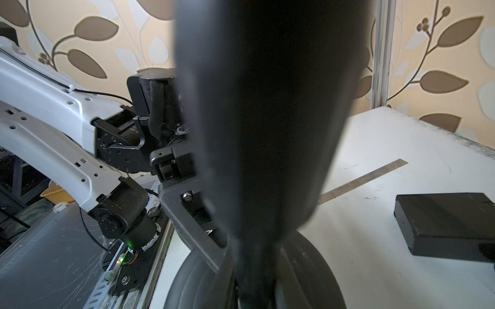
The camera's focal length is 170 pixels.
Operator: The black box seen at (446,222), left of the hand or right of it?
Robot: Right, as far as I can tell.
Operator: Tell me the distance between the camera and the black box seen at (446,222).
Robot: Estimated at 22.7 centimetres.
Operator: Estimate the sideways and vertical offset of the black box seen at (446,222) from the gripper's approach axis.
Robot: Go 25.4 centimetres right and 9.2 centimetres down.
